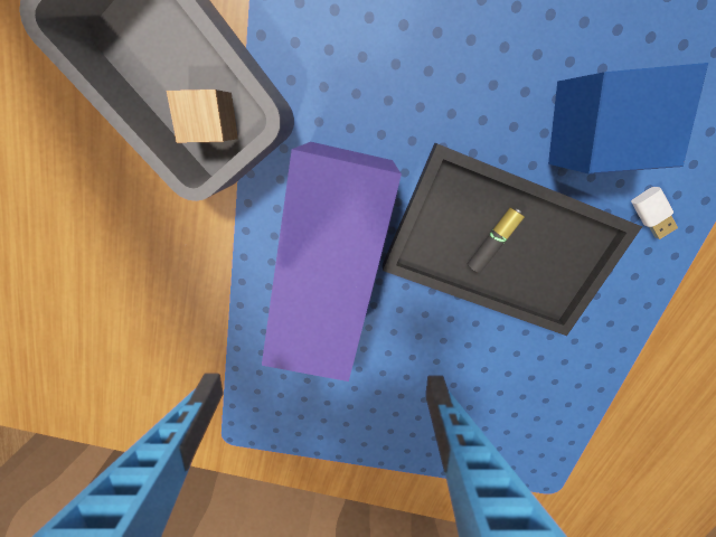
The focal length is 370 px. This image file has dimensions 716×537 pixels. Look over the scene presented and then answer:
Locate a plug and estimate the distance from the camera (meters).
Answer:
(655, 212), 0.224 meters

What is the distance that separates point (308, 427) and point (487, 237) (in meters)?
0.209

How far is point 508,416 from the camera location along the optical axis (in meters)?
0.297

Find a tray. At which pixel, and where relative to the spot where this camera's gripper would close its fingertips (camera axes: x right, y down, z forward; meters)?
[530,258], offset (0.127, -0.049, 0.106)

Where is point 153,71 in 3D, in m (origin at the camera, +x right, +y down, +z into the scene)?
(-0.114, -0.110, 0.205)

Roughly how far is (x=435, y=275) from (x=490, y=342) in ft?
0.233

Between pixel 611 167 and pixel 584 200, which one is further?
pixel 584 200

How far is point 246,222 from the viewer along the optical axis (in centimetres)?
24.0

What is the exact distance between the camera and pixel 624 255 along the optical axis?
24.4 centimetres

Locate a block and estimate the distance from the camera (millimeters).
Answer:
[327, 257], 184 millimeters

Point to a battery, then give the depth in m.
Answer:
[496,239], 0.228 m

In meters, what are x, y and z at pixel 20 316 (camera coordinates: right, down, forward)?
(-0.250, 0.035, 0.273)

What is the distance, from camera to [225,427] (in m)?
0.308

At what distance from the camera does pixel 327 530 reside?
18.27 inches

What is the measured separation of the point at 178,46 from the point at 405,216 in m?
0.158

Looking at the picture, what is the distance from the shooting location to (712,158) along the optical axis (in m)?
0.220

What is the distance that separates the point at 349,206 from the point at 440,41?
0.358 feet

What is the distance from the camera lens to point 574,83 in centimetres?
18.9

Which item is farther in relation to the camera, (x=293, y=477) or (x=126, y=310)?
(x=293, y=477)

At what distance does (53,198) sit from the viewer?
239 millimetres

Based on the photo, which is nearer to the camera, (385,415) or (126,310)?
(126,310)
